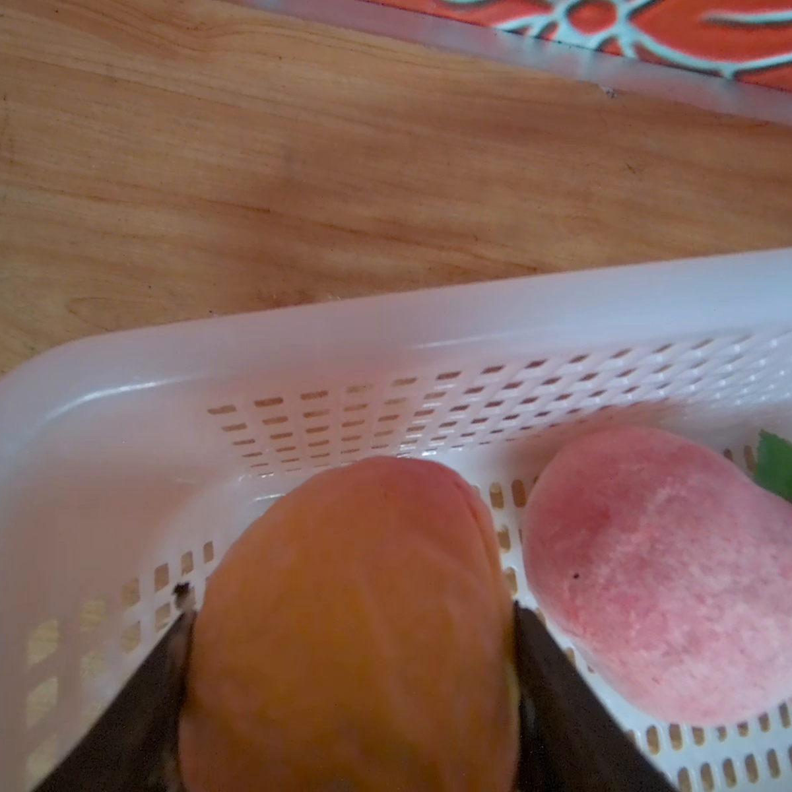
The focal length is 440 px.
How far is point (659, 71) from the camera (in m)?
0.23
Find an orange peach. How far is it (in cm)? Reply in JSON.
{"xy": [335, 691], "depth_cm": 6.9}
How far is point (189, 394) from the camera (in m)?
0.09
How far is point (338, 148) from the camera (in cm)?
20.8
